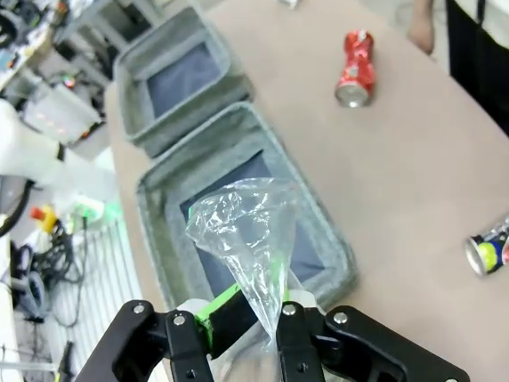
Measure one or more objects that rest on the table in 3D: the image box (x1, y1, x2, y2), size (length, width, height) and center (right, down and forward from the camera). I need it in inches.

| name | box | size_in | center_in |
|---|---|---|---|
| crushed red can | [335, 29, 376, 108] | [4.9, 2.1, 1.9] | [6.4, -7.4, 18.2] |

